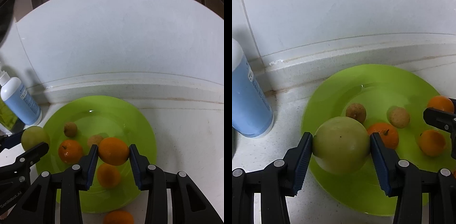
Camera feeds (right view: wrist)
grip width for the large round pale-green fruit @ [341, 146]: 4.2 cm
